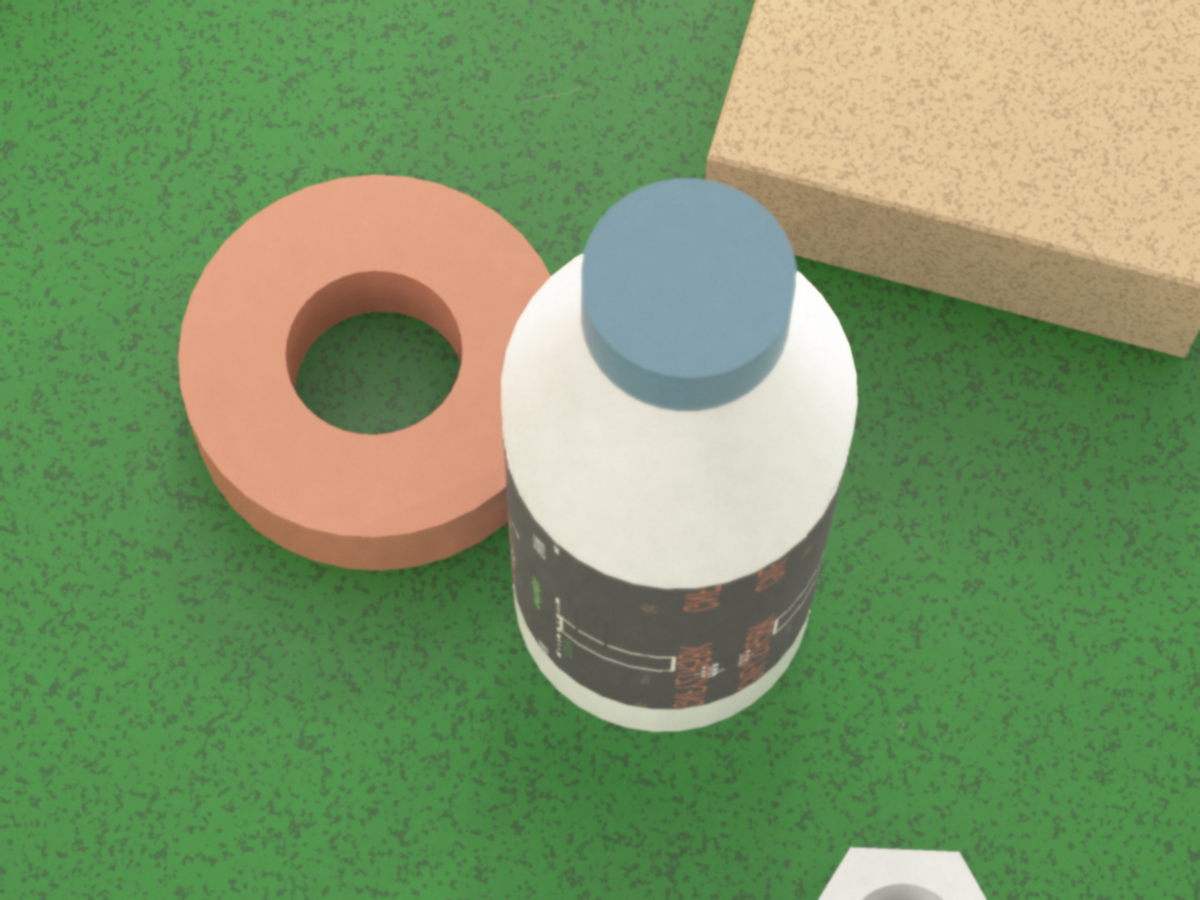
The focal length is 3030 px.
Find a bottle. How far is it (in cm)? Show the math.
Position in the image: (673, 458)
Opposite edges: (504, 454), (847, 454)
Size in the image = 847 - 504 = 343 px
Actual size ≈ 5.2 cm
Distance = focal length * actual size / size in the image = 3030 * 5.2 / 343 = 45.9 cm
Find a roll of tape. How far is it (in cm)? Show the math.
Position in the image: (317, 287)
Opposite edges: (321, 561), (388, 176)
Size in the image = sqrt((388 - 321)^2 + (561 - 176)^2) = 391 px
Actual size ≈ 7.2 cm
Distance = focal length * actual size / size in the image = 3030 * 7.2 / 391 = 55.8 cm
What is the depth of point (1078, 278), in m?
0.548
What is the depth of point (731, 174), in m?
0.549
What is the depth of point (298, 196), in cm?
55.7
